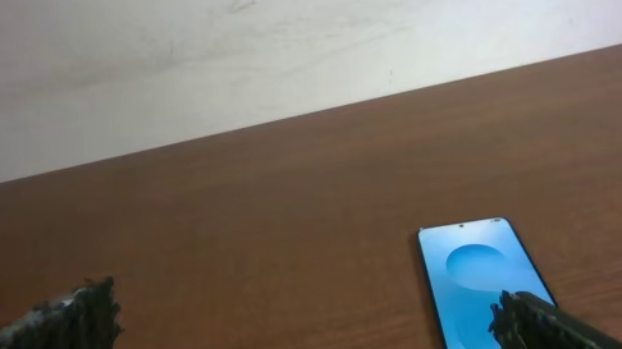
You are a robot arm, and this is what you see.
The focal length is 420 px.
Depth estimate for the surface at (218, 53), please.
Around 22.4 in.

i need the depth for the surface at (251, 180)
Around 19.3 in.

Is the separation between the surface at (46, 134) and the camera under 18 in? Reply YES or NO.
NO.

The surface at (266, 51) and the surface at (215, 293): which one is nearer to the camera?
The surface at (215, 293).

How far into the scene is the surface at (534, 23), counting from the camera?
Around 22.6 in.

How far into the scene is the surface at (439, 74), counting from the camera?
Around 23.8 in.

